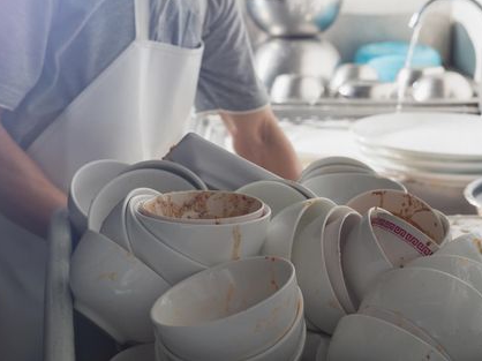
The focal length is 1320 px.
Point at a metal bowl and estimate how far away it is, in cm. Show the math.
Location: (294, 7)
Edges: (247, 9), (341, 2)
Apparent size = √((341 - 247)² + (9 - 2)²) = 94 px
Physical size ≈ 23.0 cm
Distance from the camera = focal length × physical size / apparent size = 1320 × 23.0 / 94 = 323.0 cm
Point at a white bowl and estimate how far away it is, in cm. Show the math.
Location: (211, 238)
Edges: (141, 224), (263, 240)
Apparent size = √((263 - 141)² + (240 - 224)²) = 123 px
Physical size ≈ 11.2 cm
Distance from the camera = focal length × physical size / apparent size = 1320 × 11.2 / 123 = 120.2 cm
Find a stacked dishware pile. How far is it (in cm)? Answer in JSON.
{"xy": [446, 151], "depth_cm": 188.7}
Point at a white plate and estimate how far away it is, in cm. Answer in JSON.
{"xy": [451, 135], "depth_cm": 207.3}
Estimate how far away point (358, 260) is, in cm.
119.3
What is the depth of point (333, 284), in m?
1.192
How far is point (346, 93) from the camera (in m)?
2.767
